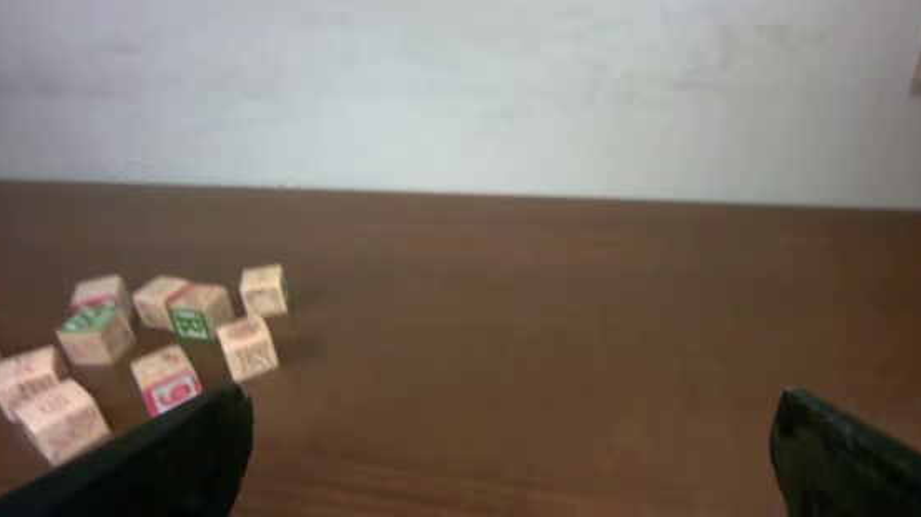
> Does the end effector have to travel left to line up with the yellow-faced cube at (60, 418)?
yes
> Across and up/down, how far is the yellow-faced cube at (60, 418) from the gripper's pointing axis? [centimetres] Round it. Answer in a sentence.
In the gripper frame, pointing the fingers straight at the yellow-faced cube at (60, 418) calls for a shift of 26 cm left and 16 cm down.
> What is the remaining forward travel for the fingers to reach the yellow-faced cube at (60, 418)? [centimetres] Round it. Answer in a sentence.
The along-axis distance from the fingertips to the yellow-faced cube at (60, 418) works out to 16 cm.
